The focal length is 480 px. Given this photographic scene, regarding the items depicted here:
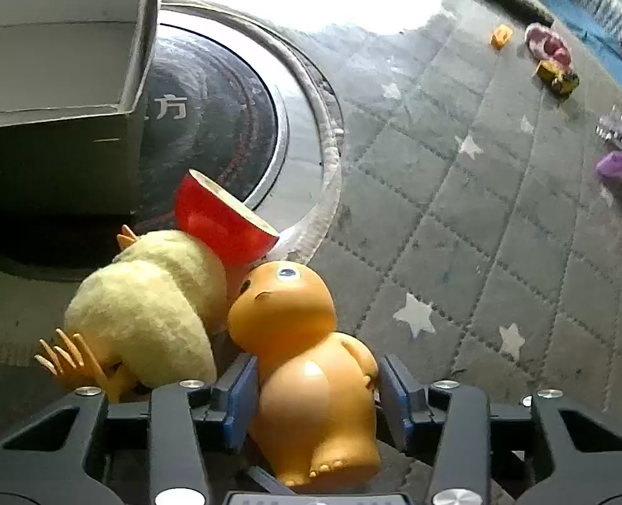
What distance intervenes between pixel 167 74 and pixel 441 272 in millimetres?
219

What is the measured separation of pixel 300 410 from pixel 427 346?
115 millimetres

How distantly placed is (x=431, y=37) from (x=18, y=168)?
0.376m

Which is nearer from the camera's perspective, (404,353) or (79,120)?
(79,120)

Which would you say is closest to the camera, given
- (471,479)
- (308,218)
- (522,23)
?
(471,479)

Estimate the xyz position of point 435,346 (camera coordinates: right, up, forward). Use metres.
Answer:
(0.062, -0.047, 0.231)

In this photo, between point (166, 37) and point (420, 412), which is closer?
point (420, 412)

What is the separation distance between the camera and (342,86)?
1.073 feet

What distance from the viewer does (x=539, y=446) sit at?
0.076 meters

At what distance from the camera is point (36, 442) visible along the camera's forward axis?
0.074 m

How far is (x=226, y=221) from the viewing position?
19.3 centimetres

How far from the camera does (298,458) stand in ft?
0.427

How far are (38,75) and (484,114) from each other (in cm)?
33.4

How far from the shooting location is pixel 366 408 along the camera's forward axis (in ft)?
0.444

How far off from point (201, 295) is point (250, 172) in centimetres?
11.0

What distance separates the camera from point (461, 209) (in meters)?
0.287

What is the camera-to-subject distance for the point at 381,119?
31.6 centimetres

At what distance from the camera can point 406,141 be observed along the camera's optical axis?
0.309 metres

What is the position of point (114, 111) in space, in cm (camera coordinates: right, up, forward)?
(-7.9, 5.7, 17.4)

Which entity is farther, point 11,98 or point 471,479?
point 11,98

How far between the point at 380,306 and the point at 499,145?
0.185 m

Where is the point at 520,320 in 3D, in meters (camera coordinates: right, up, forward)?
(0.120, -0.039, 0.253)

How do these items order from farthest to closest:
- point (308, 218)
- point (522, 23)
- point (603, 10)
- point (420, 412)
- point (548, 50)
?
point (603, 10)
point (522, 23)
point (548, 50)
point (308, 218)
point (420, 412)
